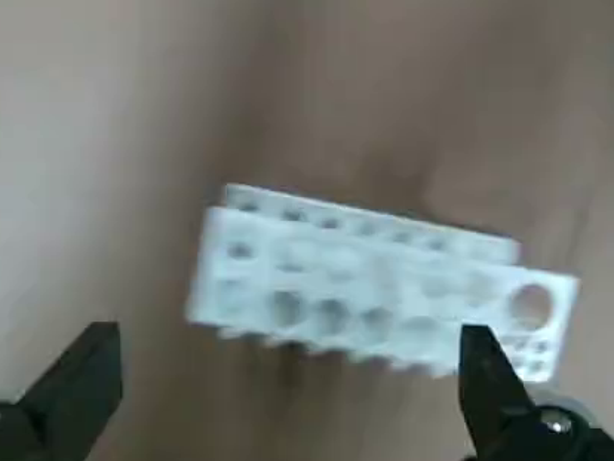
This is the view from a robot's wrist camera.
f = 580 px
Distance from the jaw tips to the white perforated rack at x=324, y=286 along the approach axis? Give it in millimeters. 179
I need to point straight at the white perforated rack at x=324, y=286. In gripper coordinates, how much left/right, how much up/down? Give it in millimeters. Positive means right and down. [5, 56]
